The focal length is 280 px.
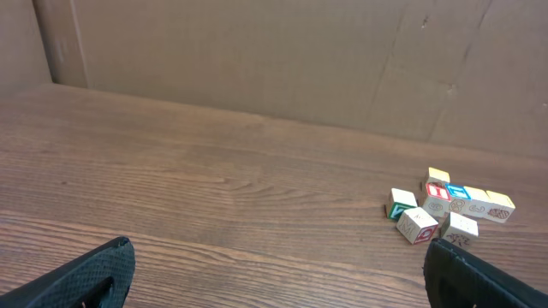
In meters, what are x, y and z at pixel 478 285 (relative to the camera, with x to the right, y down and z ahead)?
(0.048, 0.031, 0.065)

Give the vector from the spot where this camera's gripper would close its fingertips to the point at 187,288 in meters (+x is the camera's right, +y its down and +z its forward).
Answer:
(-0.080, 0.090, 0.159)

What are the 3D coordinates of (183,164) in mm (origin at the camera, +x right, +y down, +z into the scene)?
(-139, 15, 423)

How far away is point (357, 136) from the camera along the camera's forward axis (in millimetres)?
593

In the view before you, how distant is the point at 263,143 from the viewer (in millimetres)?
512

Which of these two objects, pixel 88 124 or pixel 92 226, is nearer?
pixel 92 226

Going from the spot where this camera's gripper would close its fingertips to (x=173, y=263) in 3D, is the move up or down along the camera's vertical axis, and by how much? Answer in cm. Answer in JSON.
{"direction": "down", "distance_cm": 7.5}

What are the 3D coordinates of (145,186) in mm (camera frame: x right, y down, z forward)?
(-172, 42, 369)

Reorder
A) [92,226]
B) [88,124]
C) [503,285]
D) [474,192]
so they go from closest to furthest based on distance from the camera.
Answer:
[503,285] < [92,226] < [474,192] < [88,124]

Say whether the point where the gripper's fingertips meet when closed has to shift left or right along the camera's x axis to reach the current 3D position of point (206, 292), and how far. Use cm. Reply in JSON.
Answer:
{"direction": "left", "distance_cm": 6.1}

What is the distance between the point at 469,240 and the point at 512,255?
70mm

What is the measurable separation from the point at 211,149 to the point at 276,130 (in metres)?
0.150

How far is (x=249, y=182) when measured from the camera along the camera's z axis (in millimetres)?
406

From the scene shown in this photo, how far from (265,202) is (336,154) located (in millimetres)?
199

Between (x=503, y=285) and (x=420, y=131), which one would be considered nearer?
(x=503, y=285)

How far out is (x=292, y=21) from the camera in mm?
527

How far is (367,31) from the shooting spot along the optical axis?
0.521 metres

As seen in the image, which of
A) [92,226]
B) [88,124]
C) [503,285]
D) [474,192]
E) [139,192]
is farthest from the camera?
[88,124]

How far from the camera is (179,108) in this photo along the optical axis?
1.971 ft

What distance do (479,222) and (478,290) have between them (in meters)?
0.414

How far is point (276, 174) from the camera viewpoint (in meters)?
0.433

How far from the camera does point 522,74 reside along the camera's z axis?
53.3 cm

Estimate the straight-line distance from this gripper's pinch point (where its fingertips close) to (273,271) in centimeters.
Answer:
20.5

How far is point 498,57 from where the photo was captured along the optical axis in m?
0.522

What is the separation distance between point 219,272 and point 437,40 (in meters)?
0.546

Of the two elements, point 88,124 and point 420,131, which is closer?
point 88,124

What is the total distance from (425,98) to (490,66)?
0.123m
